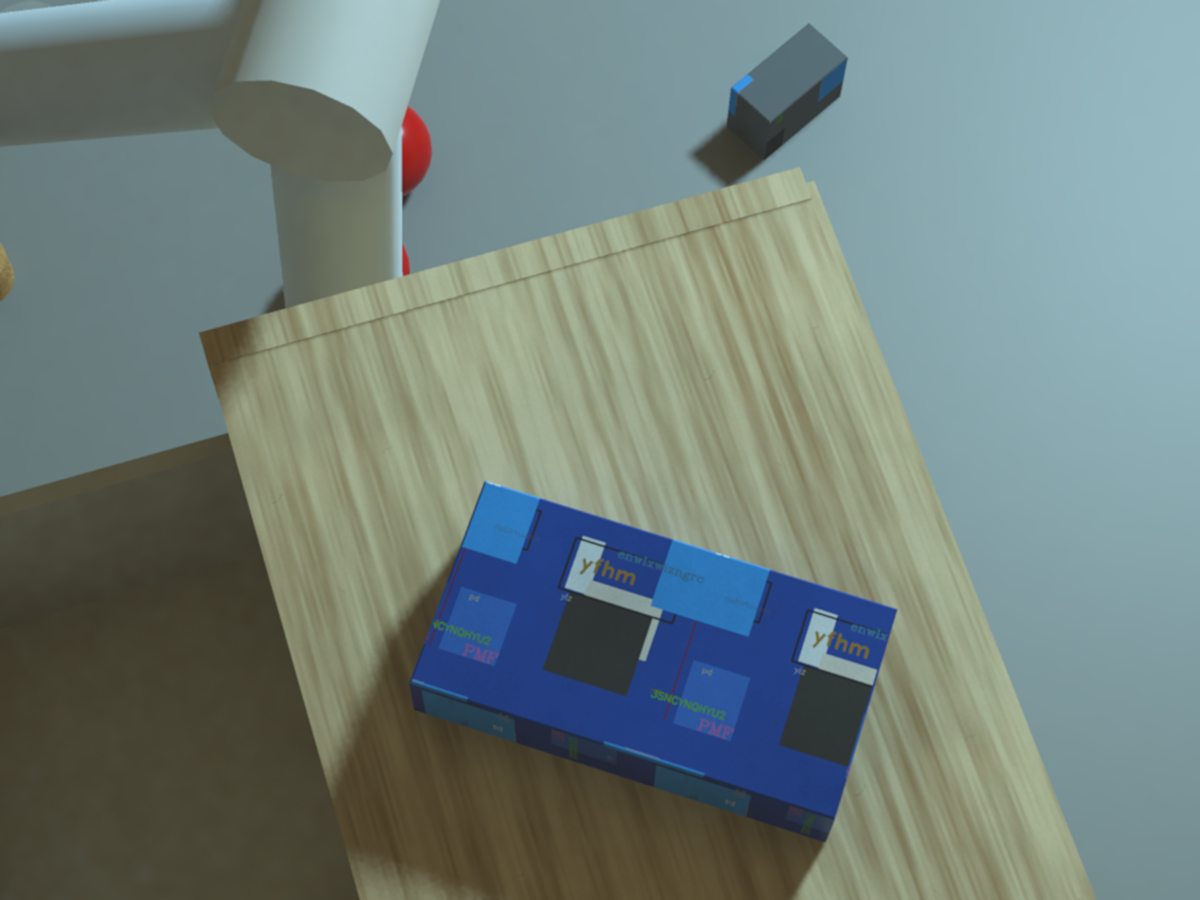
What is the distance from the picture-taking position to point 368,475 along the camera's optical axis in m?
0.94

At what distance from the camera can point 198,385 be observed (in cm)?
167.2

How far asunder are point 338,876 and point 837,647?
271 mm

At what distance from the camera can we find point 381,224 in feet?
3.38

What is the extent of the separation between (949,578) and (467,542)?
0.18 metres

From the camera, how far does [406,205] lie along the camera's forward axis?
5.659 ft

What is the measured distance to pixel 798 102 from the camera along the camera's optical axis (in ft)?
5.59

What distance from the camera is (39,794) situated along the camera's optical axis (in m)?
1.05

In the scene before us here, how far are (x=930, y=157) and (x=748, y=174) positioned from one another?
126mm

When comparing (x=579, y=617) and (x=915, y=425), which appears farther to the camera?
(x=915, y=425)

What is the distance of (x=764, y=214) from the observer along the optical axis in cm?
98.2

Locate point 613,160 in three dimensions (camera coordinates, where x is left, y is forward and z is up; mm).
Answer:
(-9, 1740, 199)

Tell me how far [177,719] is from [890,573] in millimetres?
324

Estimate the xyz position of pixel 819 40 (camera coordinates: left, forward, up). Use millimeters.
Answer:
(-149, 1717, 278)

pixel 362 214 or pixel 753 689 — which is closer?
pixel 753 689

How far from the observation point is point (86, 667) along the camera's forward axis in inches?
42.27

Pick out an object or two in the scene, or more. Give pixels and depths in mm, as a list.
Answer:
- box [653,660]: 877 mm
